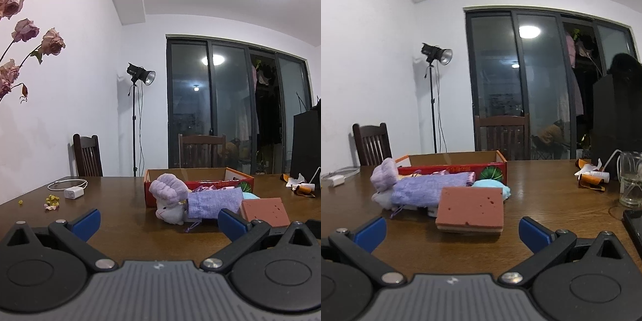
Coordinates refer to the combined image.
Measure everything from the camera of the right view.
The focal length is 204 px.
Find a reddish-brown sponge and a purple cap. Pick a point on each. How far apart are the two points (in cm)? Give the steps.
Reddish-brown sponge: pixel (471, 209), depth ≈ 29.7 cm
Purple cap: pixel (384, 184), depth ≈ 38.6 cm
Gap across the image ≈ 16.5 cm
Depth gap = 38.6 - 29.7 = 8.9 cm
Total distance = √(gap across the image² + depth gap²) = √(16.5² + 8.9²) = 18.7 cm
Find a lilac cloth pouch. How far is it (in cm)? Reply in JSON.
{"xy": [431, 189], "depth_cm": 36.3}
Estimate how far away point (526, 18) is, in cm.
178.9
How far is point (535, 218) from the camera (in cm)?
33.1
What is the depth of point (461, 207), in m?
0.302
